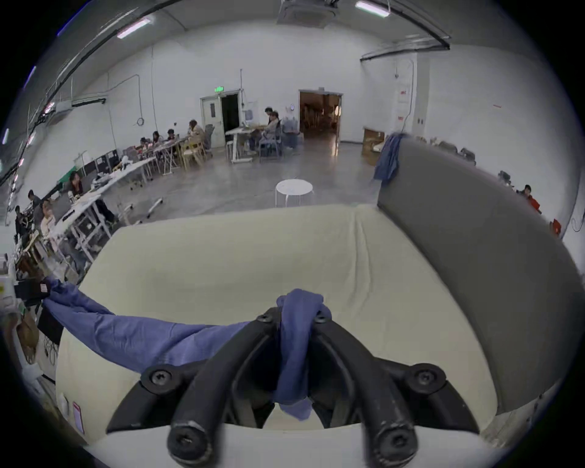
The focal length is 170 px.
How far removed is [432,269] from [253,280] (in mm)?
810

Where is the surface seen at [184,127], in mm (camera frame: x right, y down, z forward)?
(-3967, -3909, 4767)

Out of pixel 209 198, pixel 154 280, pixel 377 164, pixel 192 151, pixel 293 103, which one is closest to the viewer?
pixel 154 280

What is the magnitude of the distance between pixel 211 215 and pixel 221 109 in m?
6.061

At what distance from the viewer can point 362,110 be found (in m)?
5.372

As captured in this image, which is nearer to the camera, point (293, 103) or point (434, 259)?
point (434, 259)

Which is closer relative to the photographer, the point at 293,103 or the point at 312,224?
the point at 312,224

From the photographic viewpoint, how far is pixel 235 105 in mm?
4793

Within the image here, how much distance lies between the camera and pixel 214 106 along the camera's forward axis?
15.228ft

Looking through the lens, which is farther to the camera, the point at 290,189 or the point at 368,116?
the point at 368,116

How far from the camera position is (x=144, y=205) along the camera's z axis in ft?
7.419

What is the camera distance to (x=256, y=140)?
3918 mm

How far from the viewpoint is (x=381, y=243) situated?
78.6cm

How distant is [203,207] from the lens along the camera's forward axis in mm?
2113

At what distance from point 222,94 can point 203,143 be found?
2358 mm

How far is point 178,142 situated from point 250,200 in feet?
11.607

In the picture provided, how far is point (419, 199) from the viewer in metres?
0.691

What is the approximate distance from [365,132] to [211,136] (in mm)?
5229

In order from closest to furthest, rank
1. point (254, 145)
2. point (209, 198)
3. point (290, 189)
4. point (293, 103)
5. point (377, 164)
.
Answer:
1. point (377, 164)
2. point (290, 189)
3. point (209, 198)
4. point (254, 145)
5. point (293, 103)

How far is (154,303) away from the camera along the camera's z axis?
1.667 ft

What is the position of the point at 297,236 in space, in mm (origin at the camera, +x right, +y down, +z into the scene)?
(24, 13, 836)

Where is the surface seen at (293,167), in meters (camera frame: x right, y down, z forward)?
(0.017, -1.403, 3.452)

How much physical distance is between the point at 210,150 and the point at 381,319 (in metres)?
6.337
